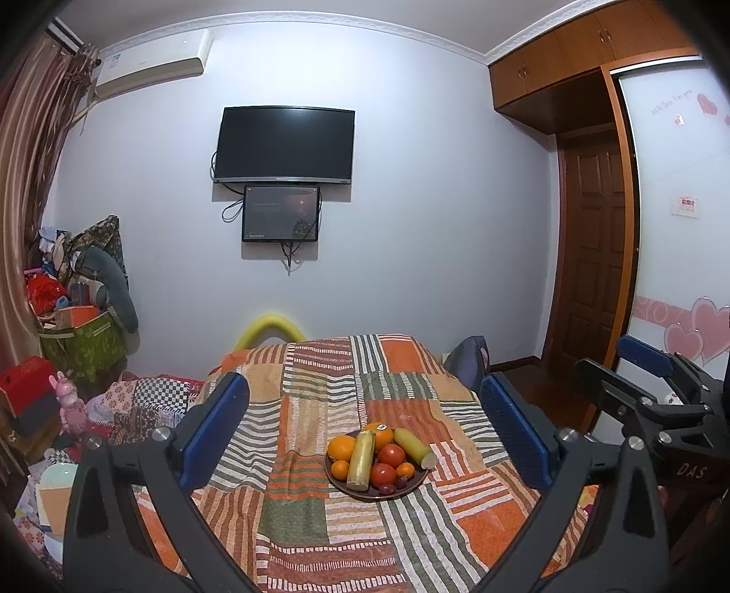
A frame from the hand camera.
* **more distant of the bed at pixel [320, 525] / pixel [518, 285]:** pixel [518, 285]
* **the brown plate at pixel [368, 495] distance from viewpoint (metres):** 0.4
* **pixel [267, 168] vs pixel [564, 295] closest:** pixel [267, 168]
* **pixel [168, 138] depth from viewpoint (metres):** 1.1
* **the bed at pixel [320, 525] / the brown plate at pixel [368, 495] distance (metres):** 0.1
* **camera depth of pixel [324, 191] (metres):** 1.4
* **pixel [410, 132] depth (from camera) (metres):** 1.5
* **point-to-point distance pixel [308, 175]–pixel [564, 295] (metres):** 2.0
